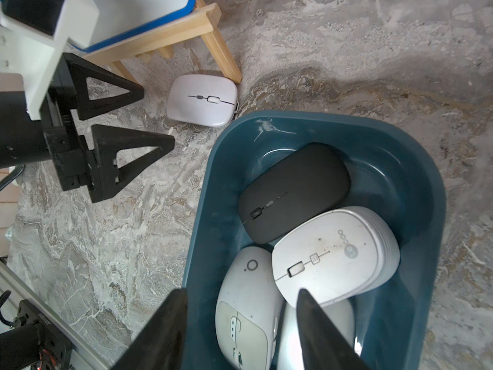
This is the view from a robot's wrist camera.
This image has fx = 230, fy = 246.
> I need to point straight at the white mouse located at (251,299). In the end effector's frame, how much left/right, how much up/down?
right: 0.008 metres, down: 0.100 metres
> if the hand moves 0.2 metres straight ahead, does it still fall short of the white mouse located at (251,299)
nope
